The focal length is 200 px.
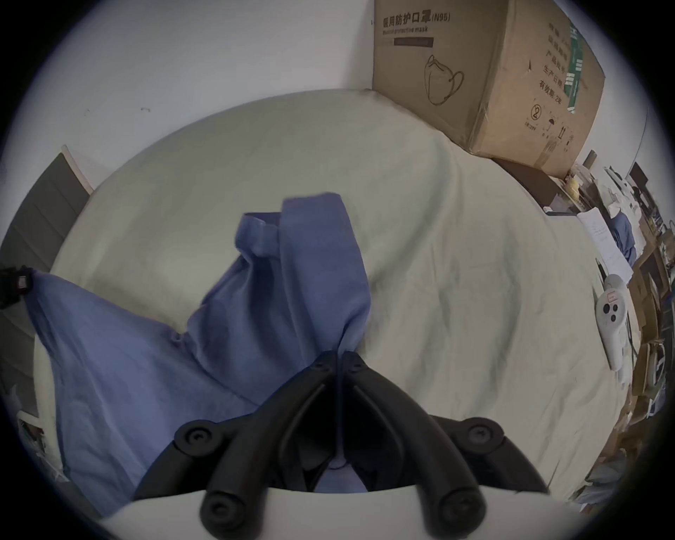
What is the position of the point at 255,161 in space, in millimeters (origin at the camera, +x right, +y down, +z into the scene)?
(-116, -155, 242)

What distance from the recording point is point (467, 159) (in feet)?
0.844

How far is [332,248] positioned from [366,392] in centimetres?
10.1

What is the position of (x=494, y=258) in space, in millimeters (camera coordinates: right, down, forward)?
(151, -11, 153)

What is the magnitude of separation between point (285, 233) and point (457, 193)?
0.656 ft

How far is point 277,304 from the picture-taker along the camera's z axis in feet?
0.432

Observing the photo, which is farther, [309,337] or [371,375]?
[309,337]

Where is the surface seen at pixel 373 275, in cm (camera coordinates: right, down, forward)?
(2.7, 0.4, 14.7)

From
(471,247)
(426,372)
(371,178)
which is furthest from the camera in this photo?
(371,178)

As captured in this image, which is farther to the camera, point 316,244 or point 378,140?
point 378,140

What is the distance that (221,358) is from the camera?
0.113m

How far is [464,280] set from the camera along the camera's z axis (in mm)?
143

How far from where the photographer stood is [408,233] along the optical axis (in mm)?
167

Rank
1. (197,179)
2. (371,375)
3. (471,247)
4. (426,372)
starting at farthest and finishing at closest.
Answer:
(197,179) > (471,247) > (426,372) > (371,375)

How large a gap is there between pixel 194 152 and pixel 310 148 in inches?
10.86

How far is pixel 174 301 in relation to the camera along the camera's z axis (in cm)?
13.8

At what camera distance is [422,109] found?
1.184ft

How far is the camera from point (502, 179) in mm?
234

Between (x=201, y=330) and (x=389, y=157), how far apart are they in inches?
11.20

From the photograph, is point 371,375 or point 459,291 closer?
point 371,375

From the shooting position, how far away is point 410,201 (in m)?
0.189

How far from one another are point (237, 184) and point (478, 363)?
30.3cm

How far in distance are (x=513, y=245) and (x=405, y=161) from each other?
0.171 metres
